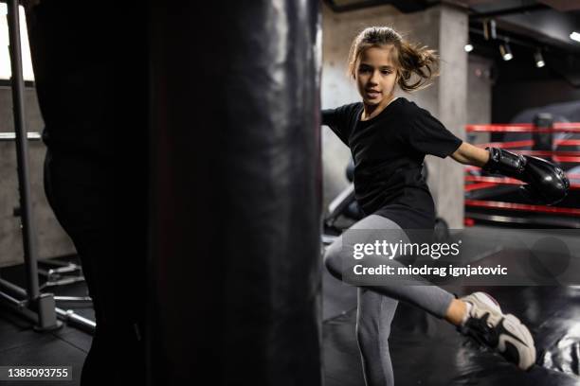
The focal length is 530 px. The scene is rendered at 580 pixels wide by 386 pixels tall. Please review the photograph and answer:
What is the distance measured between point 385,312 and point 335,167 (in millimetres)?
3836

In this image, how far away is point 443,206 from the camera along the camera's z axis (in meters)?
4.59

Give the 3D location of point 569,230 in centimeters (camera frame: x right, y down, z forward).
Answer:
(271, 36, 512)

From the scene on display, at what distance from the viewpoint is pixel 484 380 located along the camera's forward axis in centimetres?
217

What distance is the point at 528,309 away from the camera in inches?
120

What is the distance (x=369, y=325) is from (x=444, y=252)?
10.0 feet

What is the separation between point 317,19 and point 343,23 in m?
4.17

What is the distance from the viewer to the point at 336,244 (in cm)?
150

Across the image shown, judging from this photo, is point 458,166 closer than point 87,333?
No

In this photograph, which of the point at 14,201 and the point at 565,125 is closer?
the point at 14,201

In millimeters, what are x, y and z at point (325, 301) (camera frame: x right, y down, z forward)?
(219, 668, 3242)

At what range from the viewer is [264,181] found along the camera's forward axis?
3.27 feet

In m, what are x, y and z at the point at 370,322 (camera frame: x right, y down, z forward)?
(0.24, 0.39, 1.61)

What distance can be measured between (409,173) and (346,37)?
378cm

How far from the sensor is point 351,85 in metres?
5.10

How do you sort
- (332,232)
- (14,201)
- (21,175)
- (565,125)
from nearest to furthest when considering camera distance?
(21,175)
(14,201)
(332,232)
(565,125)

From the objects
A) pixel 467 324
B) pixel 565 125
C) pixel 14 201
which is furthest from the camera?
pixel 565 125

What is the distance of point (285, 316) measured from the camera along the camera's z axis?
1.03 meters

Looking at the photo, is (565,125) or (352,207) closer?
(352,207)

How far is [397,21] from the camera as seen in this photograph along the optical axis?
4609 millimetres

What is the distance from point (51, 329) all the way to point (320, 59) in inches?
91.9

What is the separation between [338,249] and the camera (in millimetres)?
1473

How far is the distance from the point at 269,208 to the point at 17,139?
83.7 inches
